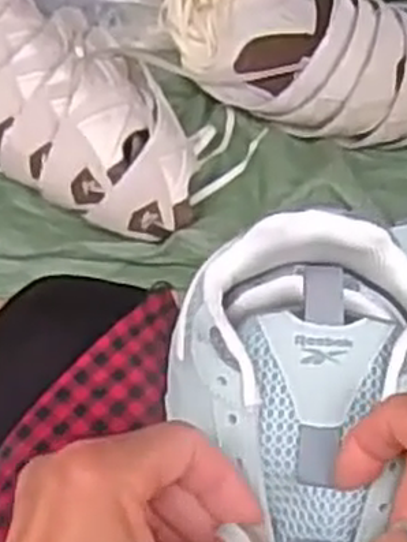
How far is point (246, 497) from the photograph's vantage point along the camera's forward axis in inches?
13.96

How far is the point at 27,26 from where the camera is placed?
951 millimetres

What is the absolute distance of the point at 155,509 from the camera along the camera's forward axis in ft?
1.192

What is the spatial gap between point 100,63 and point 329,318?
643mm

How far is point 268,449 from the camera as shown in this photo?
0.367 metres

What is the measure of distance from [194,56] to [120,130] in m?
0.216

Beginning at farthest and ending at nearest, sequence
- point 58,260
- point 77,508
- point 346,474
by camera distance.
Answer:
1. point 58,260
2. point 346,474
3. point 77,508

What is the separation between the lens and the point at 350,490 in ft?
1.163

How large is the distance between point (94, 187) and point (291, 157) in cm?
21.5

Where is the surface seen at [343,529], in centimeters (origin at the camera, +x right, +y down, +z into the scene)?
(5.4, 10.0, 35.9)

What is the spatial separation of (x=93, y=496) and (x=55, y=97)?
0.662m

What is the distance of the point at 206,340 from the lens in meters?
0.371

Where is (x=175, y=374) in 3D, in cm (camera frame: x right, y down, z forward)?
(-1.1, 4.3, 39.6)

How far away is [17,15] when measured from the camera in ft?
3.154

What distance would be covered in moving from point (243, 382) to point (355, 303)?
7.5 centimetres

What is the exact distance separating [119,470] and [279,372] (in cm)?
8.2

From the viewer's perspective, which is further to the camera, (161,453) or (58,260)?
(58,260)

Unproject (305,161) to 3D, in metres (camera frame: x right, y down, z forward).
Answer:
(0.107, -0.114, 0.992)

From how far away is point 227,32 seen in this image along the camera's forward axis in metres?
1.088

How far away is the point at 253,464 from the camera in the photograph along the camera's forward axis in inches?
14.42

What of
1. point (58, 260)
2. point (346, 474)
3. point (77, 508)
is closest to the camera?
point (77, 508)
